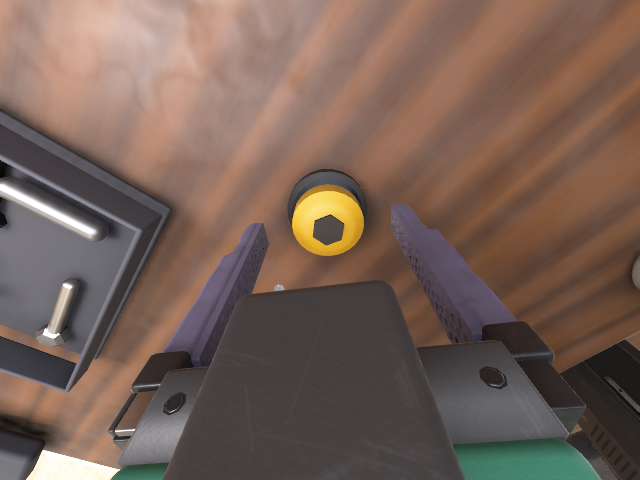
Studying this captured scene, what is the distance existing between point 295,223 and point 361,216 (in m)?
0.043

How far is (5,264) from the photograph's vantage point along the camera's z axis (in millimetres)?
221

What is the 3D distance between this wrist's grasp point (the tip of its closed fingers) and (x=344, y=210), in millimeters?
15

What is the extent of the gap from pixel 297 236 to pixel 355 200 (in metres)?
0.045

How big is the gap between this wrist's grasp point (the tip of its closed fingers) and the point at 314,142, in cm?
5.9

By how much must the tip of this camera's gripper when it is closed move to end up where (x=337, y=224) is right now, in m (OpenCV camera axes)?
(0.006, -0.001, -0.004)

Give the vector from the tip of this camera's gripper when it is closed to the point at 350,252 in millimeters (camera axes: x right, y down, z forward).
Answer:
(21, 20, 53)

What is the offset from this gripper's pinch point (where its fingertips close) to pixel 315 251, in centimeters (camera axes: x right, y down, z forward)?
(-0.8, 1.7, 1.2)

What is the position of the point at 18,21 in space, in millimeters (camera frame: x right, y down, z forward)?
(-171, -124, 147)

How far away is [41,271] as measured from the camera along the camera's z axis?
22.4 centimetres

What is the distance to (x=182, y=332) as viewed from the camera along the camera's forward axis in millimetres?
90

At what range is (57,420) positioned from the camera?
35.2cm

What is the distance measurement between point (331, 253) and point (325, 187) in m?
0.045

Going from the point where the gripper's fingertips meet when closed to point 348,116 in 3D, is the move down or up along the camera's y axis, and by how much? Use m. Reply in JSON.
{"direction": "up", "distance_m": 0.072}

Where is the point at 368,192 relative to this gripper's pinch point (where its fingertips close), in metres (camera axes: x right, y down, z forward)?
(0.032, -0.027, 0.027)

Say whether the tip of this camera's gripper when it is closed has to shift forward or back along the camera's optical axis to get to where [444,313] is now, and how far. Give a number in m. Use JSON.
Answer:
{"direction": "back", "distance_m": 0.077}

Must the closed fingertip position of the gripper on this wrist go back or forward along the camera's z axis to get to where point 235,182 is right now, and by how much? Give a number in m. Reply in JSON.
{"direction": "forward", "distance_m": 0.024}

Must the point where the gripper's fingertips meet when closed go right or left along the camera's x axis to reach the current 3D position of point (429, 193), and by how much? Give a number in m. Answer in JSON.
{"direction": "right", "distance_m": 0.078}

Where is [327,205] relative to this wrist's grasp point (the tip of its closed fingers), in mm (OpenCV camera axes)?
(0, -12, -8)

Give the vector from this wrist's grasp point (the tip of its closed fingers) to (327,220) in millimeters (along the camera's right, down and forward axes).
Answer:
(0, -3, -5)
